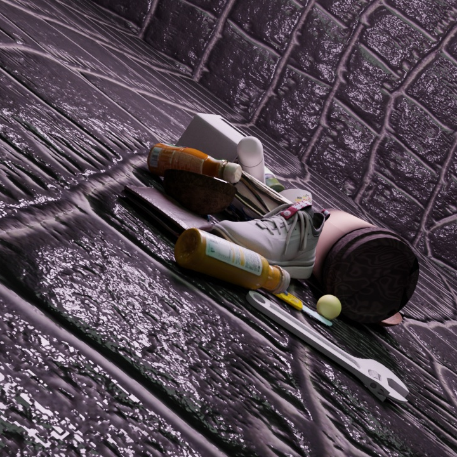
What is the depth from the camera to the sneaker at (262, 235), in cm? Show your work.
Opposite edges: (209, 230), (321, 230)
True size parallel to the image plane ~ 18.1 cm
Size in pixels = 321 - 209 = 112 px
Focal length ~ 580 px
Distance = focal length * true size / size in pixels = 580 * 18.1 / 112 = 93.7 cm
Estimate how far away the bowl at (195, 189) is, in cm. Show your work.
Opposite edges: (162, 180), (232, 200)
True size parallel to the image plane ~ 11.9 cm
Size in pixels = sqrt((232 - 162)**2 + (200 - 180)**2) = 73 px
Distance = focal length * true size / size in pixels = 580 * 11.9 / 73 = 94.5 cm
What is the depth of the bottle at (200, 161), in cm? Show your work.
Opposite edges: (147, 157), (242, 173)
True size parallel to the image plane ~ 16.6 cm
Size in pixels = sqrt((242 - 147)**2 + (173 - 157)**2) = 96 px
Distance = focal length * true size / size in pixels = 580 * 16.6 / 96 = 100.3 cm
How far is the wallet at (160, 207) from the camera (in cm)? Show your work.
Opposite edges: (127, 185), (197, 228)
True size parallel to the image plane ~ 11.9 cm
Size in pixels = sqrt((197 - 127)**2 + (228 - 185)**2) = 82 px
Distance = focal length * true size / size in pixels = 580 * 11.9 / 82 = 84.2 cm
